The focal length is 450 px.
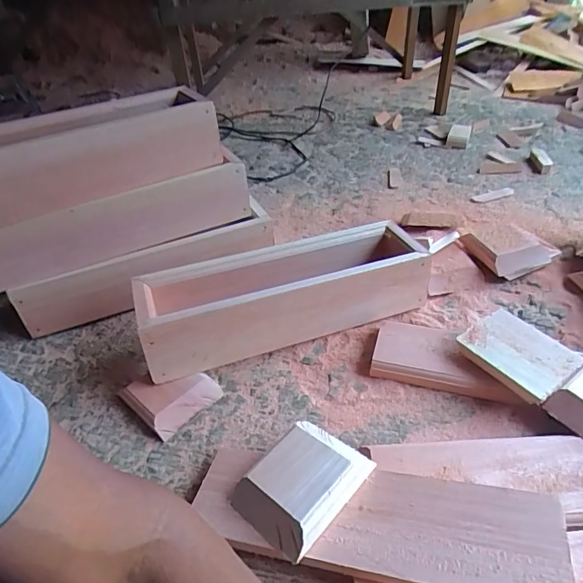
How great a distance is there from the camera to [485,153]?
1.312 m

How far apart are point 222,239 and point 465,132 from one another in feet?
2.945

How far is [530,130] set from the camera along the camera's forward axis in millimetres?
1433

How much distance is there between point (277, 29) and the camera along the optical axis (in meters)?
2.334

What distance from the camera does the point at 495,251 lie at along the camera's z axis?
0.828 metres

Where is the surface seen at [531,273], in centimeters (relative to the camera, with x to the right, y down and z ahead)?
(45.7, -3.5, 85.5)

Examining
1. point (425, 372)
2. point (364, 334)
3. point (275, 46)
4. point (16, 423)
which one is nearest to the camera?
point (16, 423)

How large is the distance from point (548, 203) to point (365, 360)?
2.193 ft

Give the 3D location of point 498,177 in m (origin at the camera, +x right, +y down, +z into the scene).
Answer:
(0.538, -0.295, 1.166)

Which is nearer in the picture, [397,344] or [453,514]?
[453,514]

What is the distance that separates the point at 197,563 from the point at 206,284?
500mm

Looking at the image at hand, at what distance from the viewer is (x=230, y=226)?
86.8 cm

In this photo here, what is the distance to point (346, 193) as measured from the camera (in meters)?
1.158

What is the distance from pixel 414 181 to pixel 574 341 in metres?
0.615

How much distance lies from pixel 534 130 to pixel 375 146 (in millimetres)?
518

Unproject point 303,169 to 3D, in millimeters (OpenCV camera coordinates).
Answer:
(33, -353, 1295)

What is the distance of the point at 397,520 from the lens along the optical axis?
0.470m

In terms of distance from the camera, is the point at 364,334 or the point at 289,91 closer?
the point at 364,334

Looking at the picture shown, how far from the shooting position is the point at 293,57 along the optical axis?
83.77 inches

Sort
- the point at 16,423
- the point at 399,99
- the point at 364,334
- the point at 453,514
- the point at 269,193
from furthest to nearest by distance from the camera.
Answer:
the point at 399,99, the point at 269,193, the point at 364,334, the point at 453,514, the point at 16,423

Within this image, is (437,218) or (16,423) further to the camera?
(437,218)

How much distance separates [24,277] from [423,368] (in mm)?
634

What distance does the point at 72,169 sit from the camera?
2.314ft
